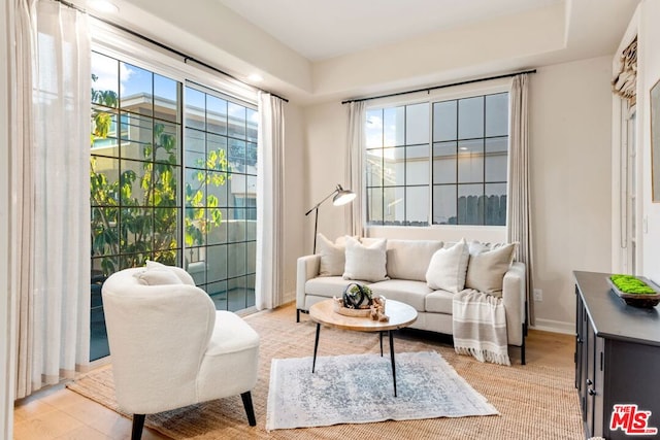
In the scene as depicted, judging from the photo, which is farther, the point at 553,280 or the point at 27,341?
the point at 553,280

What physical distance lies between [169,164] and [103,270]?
3.48 ft

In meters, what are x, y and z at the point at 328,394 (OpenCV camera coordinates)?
(-0.01, 1.11, 2.33)

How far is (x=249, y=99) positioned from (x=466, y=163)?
2546mm

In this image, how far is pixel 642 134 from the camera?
235cm

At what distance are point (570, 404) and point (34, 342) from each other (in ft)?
10.9

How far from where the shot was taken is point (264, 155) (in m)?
4.22

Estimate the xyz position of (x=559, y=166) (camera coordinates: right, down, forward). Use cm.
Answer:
(222, -52, 354)

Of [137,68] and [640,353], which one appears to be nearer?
[640,353]

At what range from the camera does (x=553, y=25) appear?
3.22 metres

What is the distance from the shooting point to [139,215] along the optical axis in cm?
307

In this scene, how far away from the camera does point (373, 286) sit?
346 centimetres

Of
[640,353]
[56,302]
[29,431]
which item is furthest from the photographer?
[56,302]

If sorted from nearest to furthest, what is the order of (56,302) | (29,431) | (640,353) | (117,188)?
(640,353)
(29,431)
(56,302)
(117,188)

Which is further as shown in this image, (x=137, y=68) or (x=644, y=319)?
(x=137, y=68)

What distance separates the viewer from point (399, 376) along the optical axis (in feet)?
8.39

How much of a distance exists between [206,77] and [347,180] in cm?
196

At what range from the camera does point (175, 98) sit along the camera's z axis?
338 centimetres

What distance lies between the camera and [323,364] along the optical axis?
109 inches

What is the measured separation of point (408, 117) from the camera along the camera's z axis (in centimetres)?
439

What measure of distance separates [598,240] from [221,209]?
369cm

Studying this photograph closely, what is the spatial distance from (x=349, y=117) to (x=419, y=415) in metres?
3.48

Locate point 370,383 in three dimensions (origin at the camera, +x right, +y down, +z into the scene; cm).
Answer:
(27, 110, 245)
